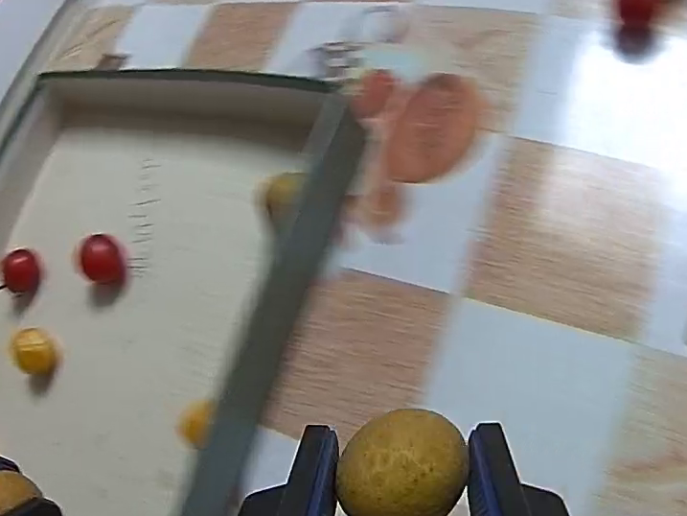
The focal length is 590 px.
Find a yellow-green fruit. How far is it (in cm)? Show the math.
Location: (400, 479)
Endpoints: (353, 435), (450, 508)
Size in the image = √((450 - 353)² + (508 - 435)²) = 121 px
Physical size ≈ 2.4 cm
Depth = focal length × physical size / size in the image = 590 × 2.4 / 121 = 11.7 cm
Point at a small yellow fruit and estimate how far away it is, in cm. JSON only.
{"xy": [1, 491], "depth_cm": 14.9}
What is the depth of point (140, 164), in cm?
26.6
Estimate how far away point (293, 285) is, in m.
0.207
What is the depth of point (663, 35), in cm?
21.1
